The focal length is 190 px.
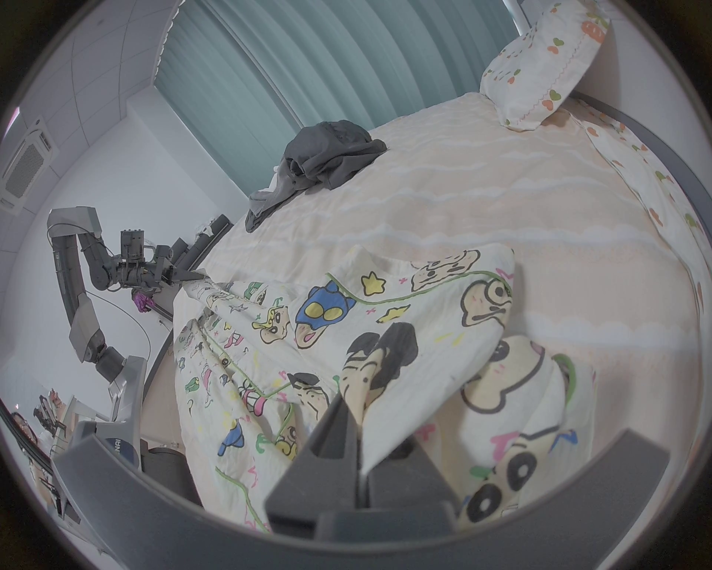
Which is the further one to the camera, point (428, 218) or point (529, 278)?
point (428, 218)

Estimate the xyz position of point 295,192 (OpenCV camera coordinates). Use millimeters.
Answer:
(-222, -343, 648)

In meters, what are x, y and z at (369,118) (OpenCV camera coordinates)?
(0.098, -1.187, 1.093)

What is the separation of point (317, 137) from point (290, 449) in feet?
1.75

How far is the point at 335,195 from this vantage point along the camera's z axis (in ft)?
1.20

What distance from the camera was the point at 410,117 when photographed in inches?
27.80

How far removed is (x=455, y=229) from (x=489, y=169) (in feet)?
0.39

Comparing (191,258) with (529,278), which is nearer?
(529,278)

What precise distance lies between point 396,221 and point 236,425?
0.25 metres

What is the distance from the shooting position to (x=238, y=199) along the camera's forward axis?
232.3 centimetres

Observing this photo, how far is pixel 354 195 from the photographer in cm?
32.3

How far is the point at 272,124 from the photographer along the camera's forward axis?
1.34 meters

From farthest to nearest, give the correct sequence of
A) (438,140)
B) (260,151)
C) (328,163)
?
(260,151) → (328,163) → (438,140)

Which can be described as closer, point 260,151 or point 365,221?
point 365,221

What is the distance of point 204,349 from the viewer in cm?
23.8

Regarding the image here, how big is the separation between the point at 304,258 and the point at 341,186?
241 millimetres

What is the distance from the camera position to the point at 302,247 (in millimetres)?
280

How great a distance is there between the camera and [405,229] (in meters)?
0.19

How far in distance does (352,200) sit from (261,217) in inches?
19.48

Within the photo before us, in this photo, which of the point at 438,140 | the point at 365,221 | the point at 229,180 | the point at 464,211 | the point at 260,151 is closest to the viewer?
the point at 464,211

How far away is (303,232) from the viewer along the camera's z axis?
325 millimetres

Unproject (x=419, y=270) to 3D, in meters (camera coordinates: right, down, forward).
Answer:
(0.050, -0.012, 0.147)

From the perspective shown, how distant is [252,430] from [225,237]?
131.2cm
